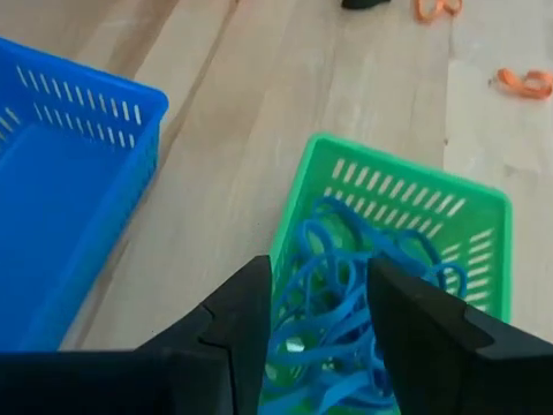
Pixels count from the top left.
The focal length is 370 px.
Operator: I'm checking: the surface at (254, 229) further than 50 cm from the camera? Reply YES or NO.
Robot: NO
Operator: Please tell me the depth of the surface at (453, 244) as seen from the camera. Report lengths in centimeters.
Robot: 22.0 cm
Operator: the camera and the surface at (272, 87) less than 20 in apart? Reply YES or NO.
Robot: YES
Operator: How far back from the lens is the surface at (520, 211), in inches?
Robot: 10.2 in
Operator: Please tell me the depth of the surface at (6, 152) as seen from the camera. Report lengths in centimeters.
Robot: 23.1 cm
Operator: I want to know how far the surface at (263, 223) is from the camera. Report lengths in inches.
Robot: 9.2 in
